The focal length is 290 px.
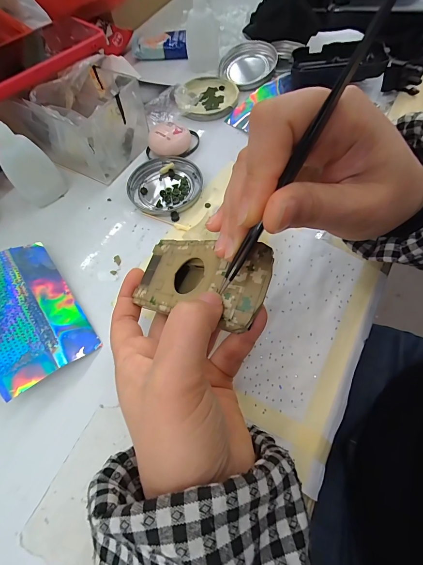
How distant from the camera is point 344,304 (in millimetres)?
239

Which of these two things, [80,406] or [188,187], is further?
[188,187]

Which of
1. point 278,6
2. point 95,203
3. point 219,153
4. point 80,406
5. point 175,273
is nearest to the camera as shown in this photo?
point 175,273

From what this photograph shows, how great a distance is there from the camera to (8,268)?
0.247 metres

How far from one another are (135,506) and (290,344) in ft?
0.515

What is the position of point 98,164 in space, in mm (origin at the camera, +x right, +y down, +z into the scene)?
(-119, -124, 301)

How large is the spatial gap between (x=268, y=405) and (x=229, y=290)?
108 mm

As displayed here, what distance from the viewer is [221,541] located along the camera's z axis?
99 millimetres

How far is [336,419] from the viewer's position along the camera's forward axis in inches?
8.22

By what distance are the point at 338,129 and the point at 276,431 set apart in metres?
0.186

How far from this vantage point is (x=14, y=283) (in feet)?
0.792

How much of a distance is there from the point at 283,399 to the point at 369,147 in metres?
0.169

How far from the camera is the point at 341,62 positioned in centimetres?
36.6

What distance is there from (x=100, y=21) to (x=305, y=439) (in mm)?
604

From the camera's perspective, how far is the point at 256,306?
13.9 cm

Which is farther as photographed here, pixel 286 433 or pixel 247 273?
pixel 286 433

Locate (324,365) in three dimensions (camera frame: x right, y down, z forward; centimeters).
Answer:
(8.7, 6.3, 21.9)

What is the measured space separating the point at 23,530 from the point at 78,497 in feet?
0.123

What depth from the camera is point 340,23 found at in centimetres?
39.4

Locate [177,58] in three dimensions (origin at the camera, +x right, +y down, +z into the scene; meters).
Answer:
(-0.051, -0.340, 0.434)

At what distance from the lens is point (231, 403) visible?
0.534ft

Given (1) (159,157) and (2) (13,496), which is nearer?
(2) (13,496)

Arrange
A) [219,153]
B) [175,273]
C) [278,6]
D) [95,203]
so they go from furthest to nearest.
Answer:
1. [278,6]
2. [219,153]
3. [95,203]
4. [175,273]
